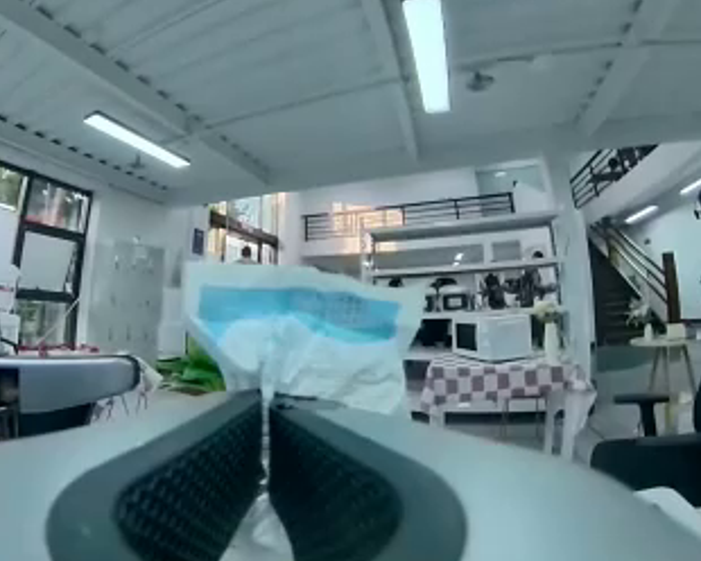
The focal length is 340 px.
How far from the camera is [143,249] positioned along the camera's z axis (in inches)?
158.64

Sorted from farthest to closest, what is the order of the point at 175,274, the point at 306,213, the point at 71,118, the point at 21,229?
1. the point at 306,213
2. the point at 175,274
3. the point at 21,229
4. the point at 71,118

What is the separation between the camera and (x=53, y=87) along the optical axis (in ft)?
6.188

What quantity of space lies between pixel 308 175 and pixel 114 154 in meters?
2.557

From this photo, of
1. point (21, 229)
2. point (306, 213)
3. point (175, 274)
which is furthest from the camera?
point (306, 213)

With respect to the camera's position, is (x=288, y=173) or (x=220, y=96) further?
(x=288, y=173)

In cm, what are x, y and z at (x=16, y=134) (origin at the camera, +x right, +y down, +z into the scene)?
(-360.2, -150.4, 235.3)

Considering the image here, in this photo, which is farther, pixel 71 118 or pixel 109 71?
pixel 71 118

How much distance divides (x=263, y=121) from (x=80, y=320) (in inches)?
136.79

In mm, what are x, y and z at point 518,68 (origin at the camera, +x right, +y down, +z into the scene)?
(1475, -1639, 2451)

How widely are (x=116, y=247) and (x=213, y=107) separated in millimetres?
2279

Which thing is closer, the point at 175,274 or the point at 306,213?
the point at 175,274

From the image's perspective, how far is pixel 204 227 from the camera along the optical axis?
5.051 m

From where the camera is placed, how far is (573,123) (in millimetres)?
3351

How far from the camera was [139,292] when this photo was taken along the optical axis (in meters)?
3.968

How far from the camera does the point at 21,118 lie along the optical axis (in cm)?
219.6

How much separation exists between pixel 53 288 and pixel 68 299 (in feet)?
0.927

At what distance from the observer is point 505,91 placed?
9.132ft

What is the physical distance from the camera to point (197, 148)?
329.8 centimetres

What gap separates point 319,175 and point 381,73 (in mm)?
1839

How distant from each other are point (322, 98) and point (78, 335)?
416.6 cm

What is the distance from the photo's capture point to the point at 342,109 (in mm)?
2952

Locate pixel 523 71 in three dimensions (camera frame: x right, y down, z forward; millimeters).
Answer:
(1527, -1636, 2478)
